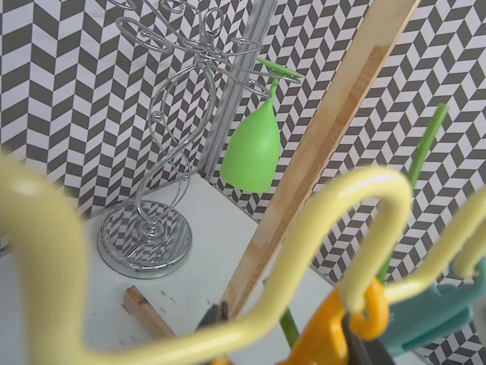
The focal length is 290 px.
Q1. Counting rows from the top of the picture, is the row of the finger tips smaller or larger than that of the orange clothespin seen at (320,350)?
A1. smaller

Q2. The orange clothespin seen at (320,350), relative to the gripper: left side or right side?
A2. right

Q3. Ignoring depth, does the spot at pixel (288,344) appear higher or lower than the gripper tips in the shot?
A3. lower

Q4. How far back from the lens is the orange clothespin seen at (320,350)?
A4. 2.9 inches

